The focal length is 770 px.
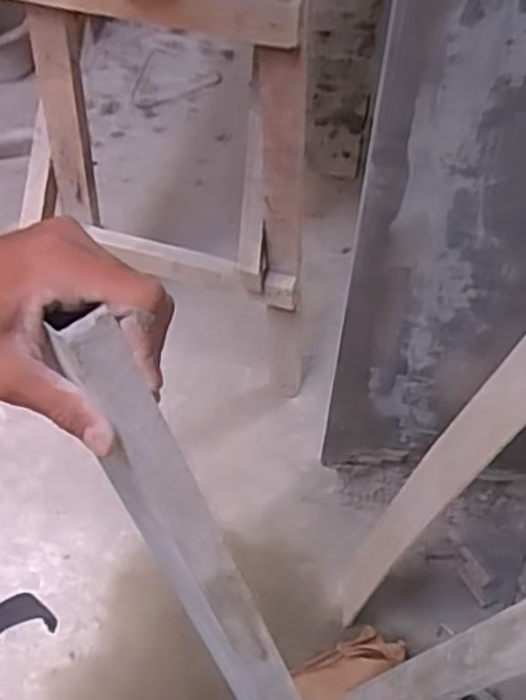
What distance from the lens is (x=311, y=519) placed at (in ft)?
4.586

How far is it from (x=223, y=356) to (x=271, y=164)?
1.672 feet

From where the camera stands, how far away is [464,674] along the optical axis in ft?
2.979

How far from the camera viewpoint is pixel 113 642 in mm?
1288

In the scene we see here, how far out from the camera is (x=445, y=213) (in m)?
0.867

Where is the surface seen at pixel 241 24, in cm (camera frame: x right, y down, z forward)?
(-2.4, -38.0, 105.2)

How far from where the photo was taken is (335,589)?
1323mm

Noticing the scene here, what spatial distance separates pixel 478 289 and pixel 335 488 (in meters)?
0.582

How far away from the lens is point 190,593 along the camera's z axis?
43.0 cm

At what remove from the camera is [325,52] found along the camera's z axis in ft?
7.305

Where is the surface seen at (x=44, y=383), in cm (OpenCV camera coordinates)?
(-10.0, 1.8, 36.1)

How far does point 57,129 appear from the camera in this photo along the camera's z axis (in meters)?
1.348

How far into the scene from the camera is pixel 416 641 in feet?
4.049

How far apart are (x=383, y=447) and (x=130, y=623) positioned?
54.8 cm

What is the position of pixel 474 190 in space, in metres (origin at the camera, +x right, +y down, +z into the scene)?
(0.217, -0.153, 0.839)

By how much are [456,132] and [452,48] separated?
3.23 inches

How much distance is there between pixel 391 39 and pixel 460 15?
0.059 m

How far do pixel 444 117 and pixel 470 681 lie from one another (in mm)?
639
